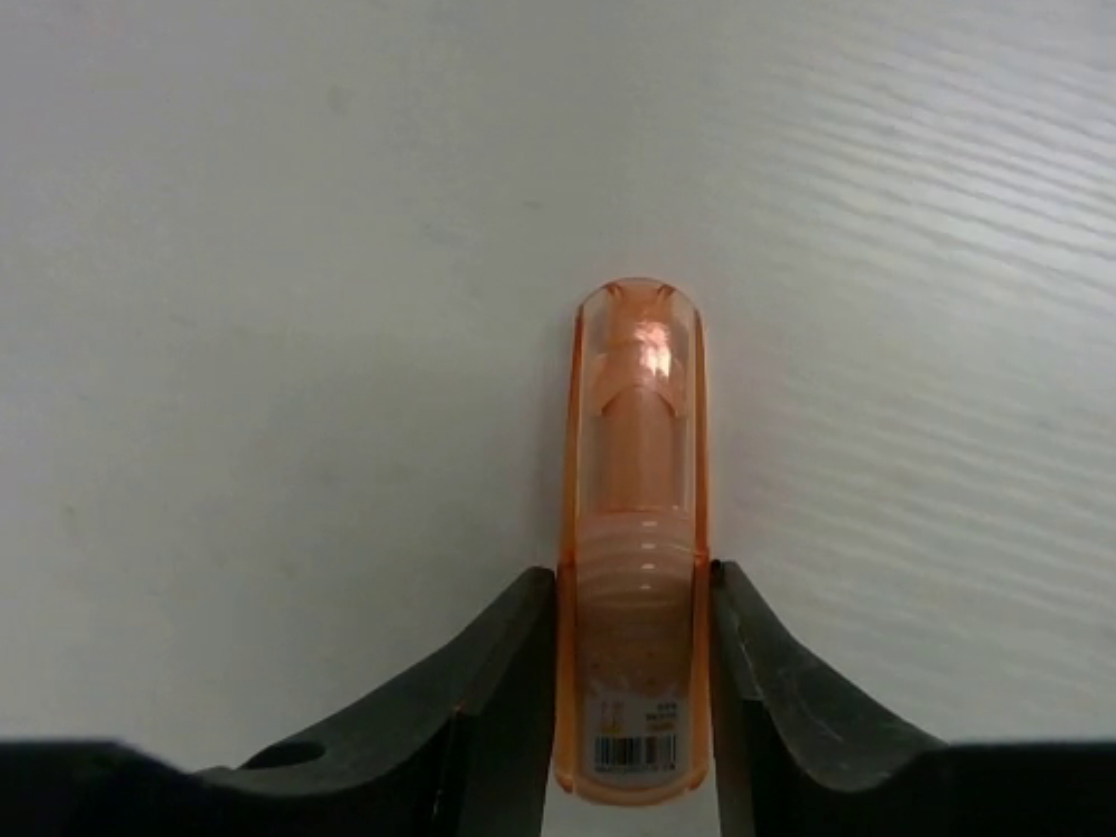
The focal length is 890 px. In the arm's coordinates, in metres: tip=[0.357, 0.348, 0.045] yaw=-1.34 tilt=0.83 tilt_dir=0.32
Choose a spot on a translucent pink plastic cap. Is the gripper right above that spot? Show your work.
Translucent pink plastic cap: pixel (634, 723)
Going straight down, the gripper lands at: (635, 586)
Offset right in the picture: about 0.000 m
Offset up in the picture: about -0.021 m
Picture right, in the arm's axes = (cos(yaw), sin(yaw)) = (cos(-1.34), sin(-1.34)) = (0.229, -0.973)
Picture up, in the arm's axes = (-sin(yaw), cos(yaw)) = (0.973, 0.229)
Move = offset right * picture right + offset up * picture up = 0.000 * (0.229, -0.973) + (-0.021) * (0.973, 0.229) = (-0.020, -0.005) m
Target = tip + move = (0.357, 0.348) + (-0.020, -0.005) = (0.337, 0.343) m
Length of the move = sqrt((-0.020)^2 + (-0.005)^2) = 0.021 m
Lined up (within 0.02 m)? 0.021 >= 0.02, so no
